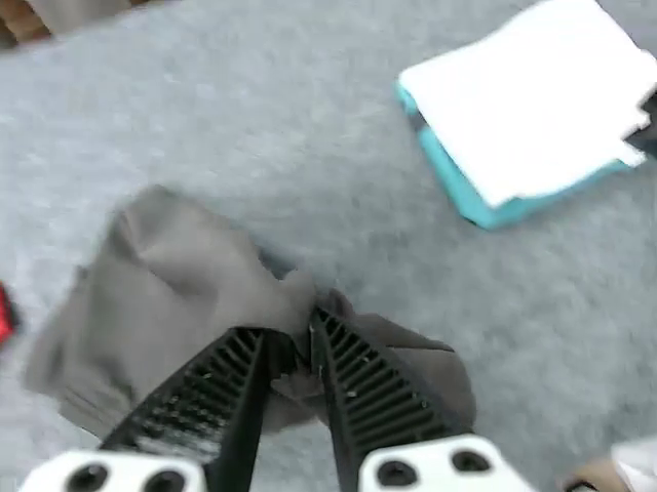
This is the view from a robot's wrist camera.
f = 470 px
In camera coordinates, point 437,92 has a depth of 38.2cm.
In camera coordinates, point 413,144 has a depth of 40.0cm.
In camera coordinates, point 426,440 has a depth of 8.1cm.
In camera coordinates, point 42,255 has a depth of 38.6cm.
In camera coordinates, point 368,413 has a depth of 9.0cm.
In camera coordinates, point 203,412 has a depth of 9.0cm.
